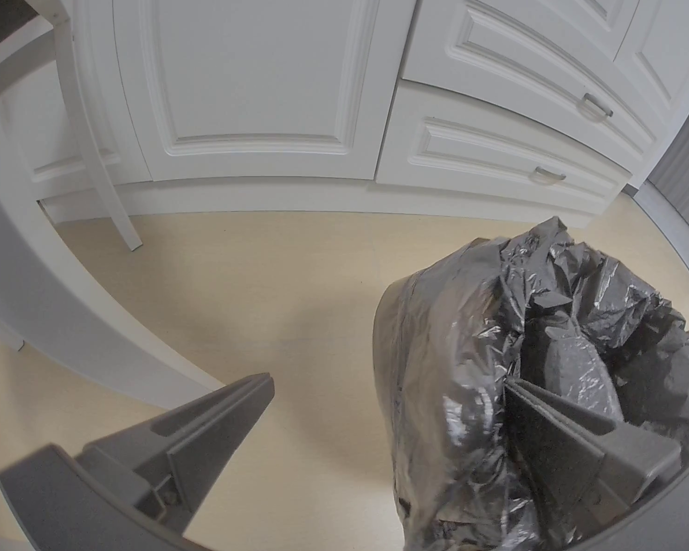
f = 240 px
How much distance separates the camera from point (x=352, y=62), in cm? 24.4cm
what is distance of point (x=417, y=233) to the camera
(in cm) 46.6cm
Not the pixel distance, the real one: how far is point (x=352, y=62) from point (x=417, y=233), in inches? 12.8in
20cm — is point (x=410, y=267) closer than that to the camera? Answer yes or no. No
